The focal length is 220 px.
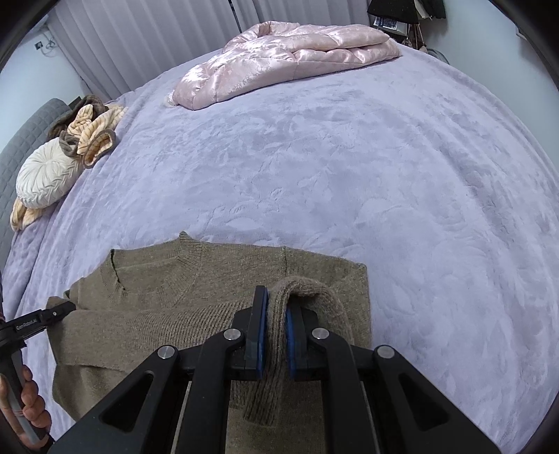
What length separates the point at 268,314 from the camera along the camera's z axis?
0.313 ft

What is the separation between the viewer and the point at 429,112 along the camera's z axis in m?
0.210

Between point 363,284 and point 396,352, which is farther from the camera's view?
point 363,284

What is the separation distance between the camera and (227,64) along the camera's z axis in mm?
339

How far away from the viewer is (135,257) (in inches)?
8.76

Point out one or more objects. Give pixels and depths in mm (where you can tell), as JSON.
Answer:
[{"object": "striped beige garment", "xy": [90, 132]}, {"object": "pink quilted jacket", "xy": [279, 60], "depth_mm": 305}, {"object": "round cream cushion", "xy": [45, 174]}]

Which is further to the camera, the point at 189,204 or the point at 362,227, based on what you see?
the point at 189,204

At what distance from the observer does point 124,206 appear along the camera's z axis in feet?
0.921

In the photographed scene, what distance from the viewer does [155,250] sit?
217 millimetres

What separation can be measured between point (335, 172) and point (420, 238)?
0.102m

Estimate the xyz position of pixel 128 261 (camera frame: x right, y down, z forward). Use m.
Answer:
(-0.182, 0.029, 0.223)

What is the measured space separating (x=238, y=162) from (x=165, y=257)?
5.43 inches

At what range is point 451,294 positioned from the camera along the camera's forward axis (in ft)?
0.408

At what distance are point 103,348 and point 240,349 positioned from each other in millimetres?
228

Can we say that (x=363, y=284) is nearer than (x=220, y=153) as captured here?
Yes

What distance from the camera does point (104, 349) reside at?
168mm

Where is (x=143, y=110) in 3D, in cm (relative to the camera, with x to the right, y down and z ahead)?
(-45.1, -44.2, 54.1)

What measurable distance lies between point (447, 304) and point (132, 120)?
0.880 meters
